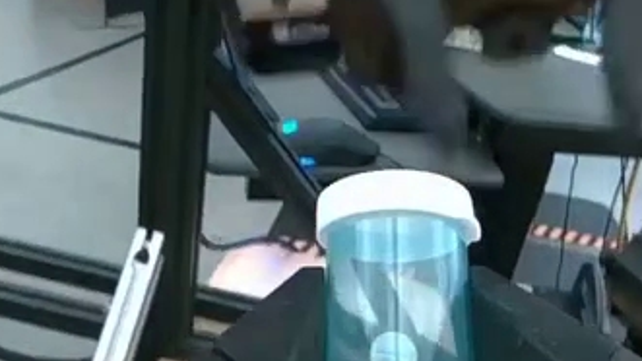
A straight line from the point at (x=363, y=229) to the white cap at pixel (x=396, y=198) would be 0.3 inches long.
Straight-line distance, the point at (x=468, y=167) to the point at (x=121, y=94): 113.5 inches.
In the real scene, the point at (x=191, y=352) and the point at (x=59, y=214) are separated by 75.8 inches, point to point.
The estimated distance from the point at (x=16, y=105) to the point at (x=212, y=274) is 109.2 inches.
